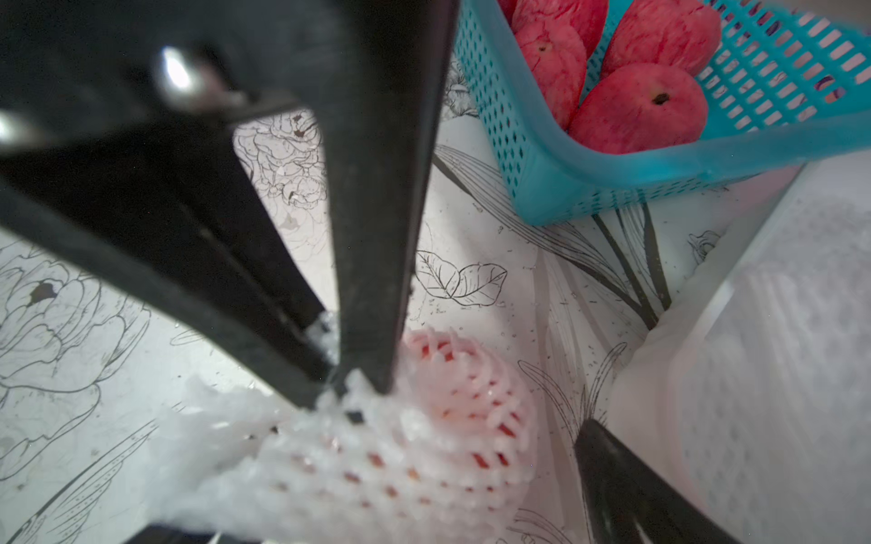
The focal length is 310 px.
**Give the red apple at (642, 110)'s coordinates in the camera frame, in mm, with axes x right, y down, z forward.**
(122, -83, 174)

